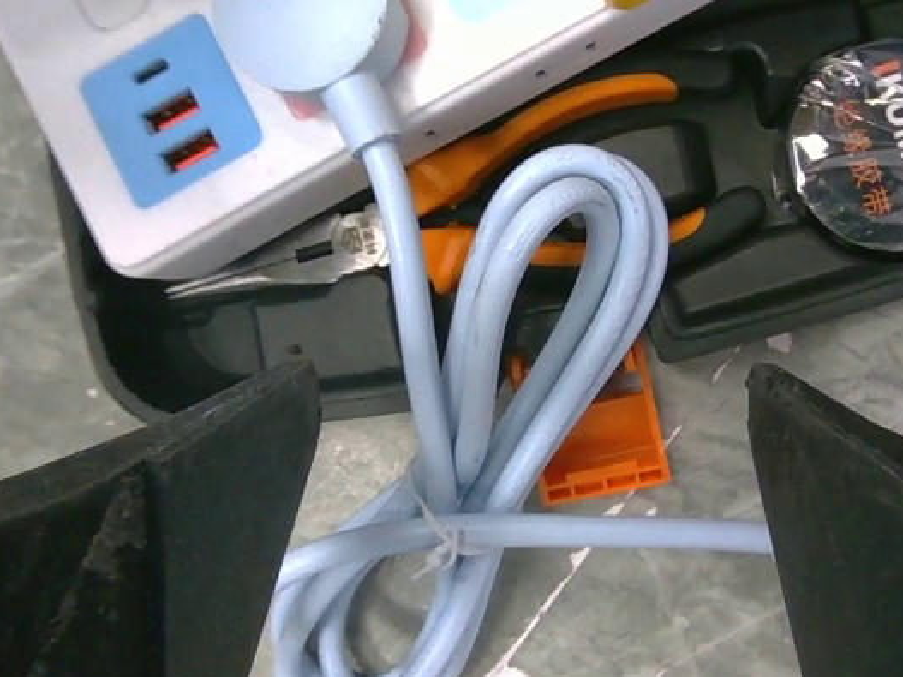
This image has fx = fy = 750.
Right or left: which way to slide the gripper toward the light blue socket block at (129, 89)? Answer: left
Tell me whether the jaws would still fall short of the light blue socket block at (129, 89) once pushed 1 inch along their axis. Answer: yes
